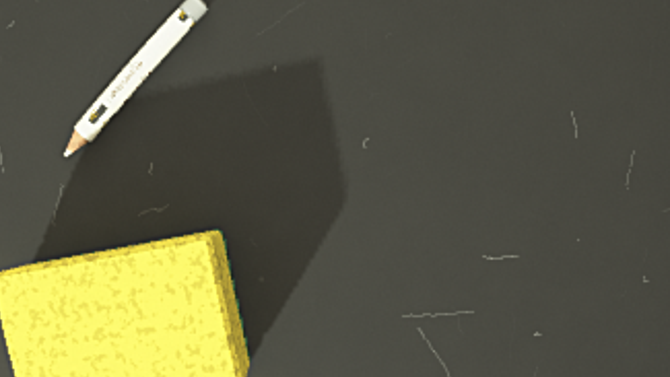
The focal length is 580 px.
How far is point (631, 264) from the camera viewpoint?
0.261 metres

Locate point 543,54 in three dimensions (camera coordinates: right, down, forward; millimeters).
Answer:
(99, -63, 259)

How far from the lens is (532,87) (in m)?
0.259

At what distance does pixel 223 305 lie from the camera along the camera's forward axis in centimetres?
21.3

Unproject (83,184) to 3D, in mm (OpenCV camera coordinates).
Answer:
(-114, -2, 246)

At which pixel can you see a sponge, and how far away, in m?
(124, 326), 0.209 m

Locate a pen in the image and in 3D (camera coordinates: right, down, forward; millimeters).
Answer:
(137, 71), at (-86, -51, 239)

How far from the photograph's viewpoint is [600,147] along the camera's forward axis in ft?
0.855

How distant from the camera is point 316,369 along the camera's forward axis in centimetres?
25.2

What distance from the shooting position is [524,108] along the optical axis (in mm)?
258

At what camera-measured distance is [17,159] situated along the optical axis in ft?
0.802

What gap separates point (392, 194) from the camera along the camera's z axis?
0.835 feet
